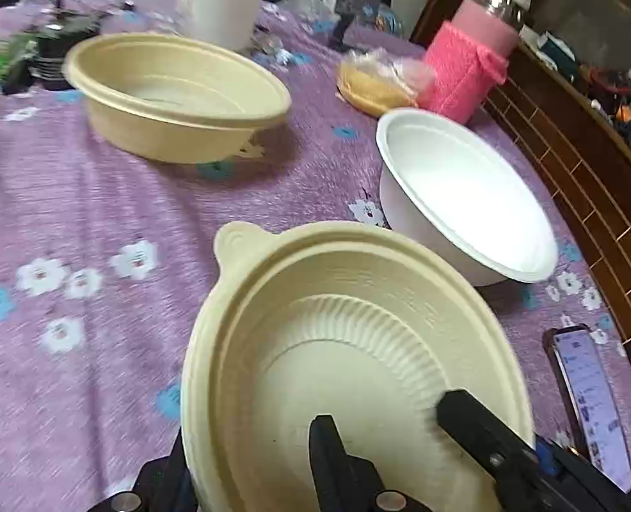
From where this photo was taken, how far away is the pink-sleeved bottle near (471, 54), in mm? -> Roughly 336 mm.
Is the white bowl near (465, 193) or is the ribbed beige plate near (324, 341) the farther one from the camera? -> the white bowl
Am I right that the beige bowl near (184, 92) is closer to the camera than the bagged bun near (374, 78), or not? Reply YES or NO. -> YES.
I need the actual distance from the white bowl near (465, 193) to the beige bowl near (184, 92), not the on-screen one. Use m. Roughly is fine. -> Straight line: 0.23 m.
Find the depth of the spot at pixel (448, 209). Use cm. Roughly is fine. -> Depth: 30 cm.
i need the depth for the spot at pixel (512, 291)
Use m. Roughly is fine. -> It's roughly 0.28 m from the lens.
